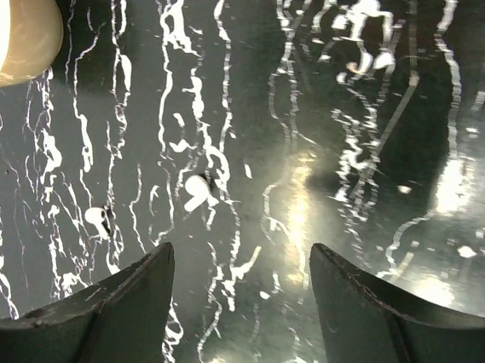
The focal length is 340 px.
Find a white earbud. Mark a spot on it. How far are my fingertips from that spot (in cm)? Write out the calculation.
Where the fingertips would meet: at (239, 251), depth ≈ 14.9 cm
White earbud: at (198, 187), depth ≈ 25.4 cm
Forward = object depth − fingertip depth = 25.4 − 14.9 = 10.5 cm
Right of the fingertips ≈ -3.3 cm
Down from the fingertips ≈ -3.5 cm
Distance = √(forward² + right² + down²) = √(10.5² + (-3.3)² + (-3.5)²) = 11.5 cm
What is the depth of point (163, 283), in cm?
13.0
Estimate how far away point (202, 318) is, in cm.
29.0
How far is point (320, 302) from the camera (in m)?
0.13
